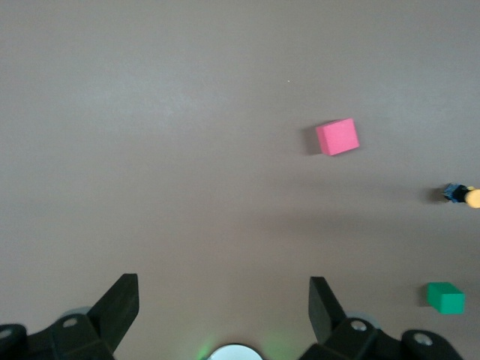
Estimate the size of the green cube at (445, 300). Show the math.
Real span ≈ 6.8 cm
Opposite edges: (445, 283), (445, 313)
Span in pixels = 313 − 283 = 30 px
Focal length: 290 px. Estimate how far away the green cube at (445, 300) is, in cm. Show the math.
Depth = focal length × real span / span in pixels = 290 × 6.8 / 30 = 65.7 cm
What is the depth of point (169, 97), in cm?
61.8
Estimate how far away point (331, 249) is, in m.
0.675
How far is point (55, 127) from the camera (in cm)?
62.9
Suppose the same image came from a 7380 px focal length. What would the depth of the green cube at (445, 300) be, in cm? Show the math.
Depth = focal length × real span / span in pixels = 7380 × 6.8 / 30 = 1672.8 cm
